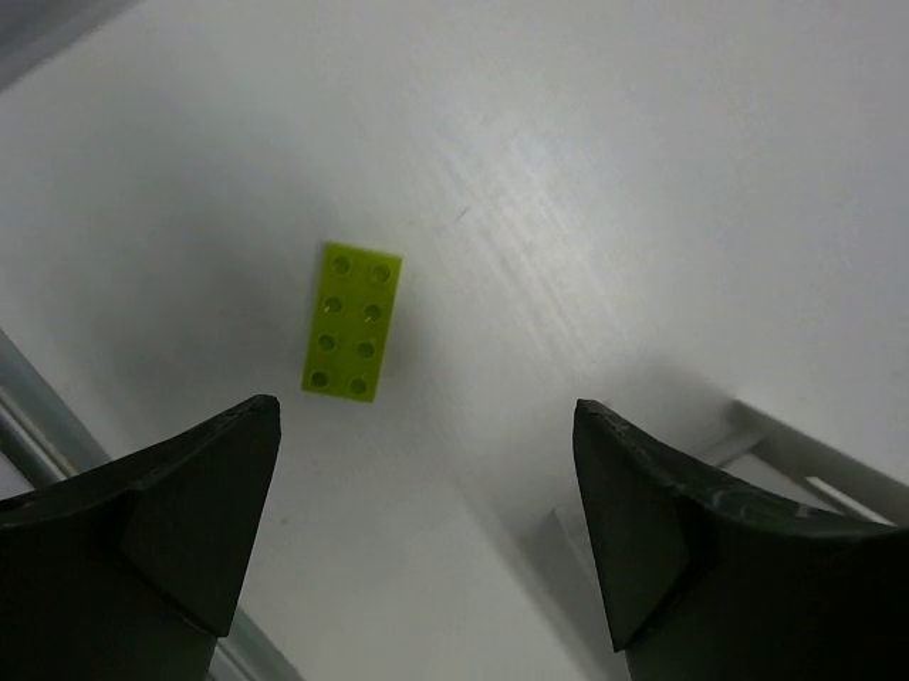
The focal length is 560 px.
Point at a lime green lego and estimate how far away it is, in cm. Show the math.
Pixel: (358, 284)
Endpoints: (336, 395), (364, 250)
Size in the image = √((364 - 336)² + (395 - 250)²) = 148 px
True size ≈ 6.3 cm
Distance = focal length × true size / size in the image = 560 × 6.3 / 148 = 23.8 cm
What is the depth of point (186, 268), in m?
0.242
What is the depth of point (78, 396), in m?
0.251
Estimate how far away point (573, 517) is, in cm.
28.1
